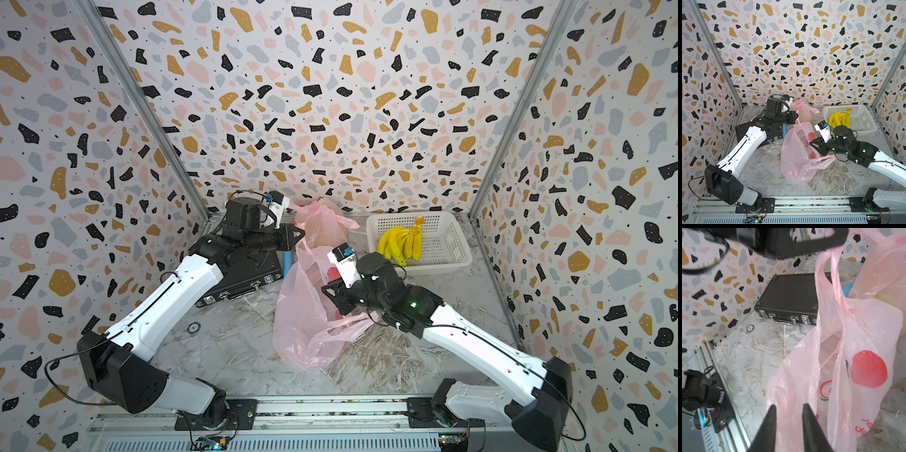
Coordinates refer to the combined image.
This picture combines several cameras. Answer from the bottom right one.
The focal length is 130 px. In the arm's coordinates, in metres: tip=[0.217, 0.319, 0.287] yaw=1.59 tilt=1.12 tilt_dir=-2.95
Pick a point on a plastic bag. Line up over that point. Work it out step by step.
Plastic bag: at (865, 325)
Spot straight below the gripper: (828, 429)
Gap right in the picture ≈ 0.092 m
Gap up in the picture ≈ 0.107 m
Picture right, in the arm's axes = (cos(yaw), sin(yaw)) = (cos(1.59), sin(1.59)) = (-0.019, 1.000)
Picture up, in the arm's axes = (-sin(yaw), cos(yaw)) = (-1.000, -0.019)
Move = gap right × picture right + gap up × picture up = 0.092 × (-0.019, 1.000) + 0.107 × (-1.000, -0.019) = (-0.109, 0.090) m
Goal = tip + move = (0.217, 0.319) + (-0.109, 0.090) = (0.108, 0.409) m
Distance to move = √((-0.109)² + 0.090²) = 0.141 m
Lined up before moving (within 0.02 m)? 0.141 ≥ 0.02, so no
